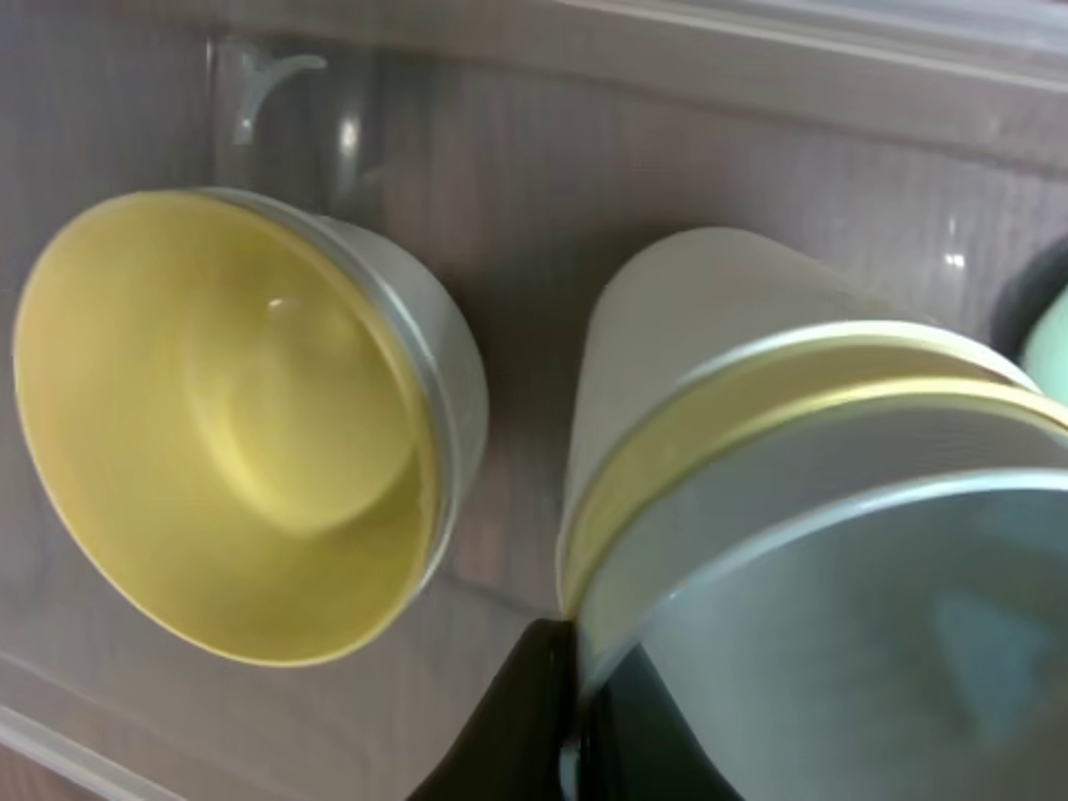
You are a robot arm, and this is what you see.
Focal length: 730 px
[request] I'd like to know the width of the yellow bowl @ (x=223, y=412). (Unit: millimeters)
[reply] 120
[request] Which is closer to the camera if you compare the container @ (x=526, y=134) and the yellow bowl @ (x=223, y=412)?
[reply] container
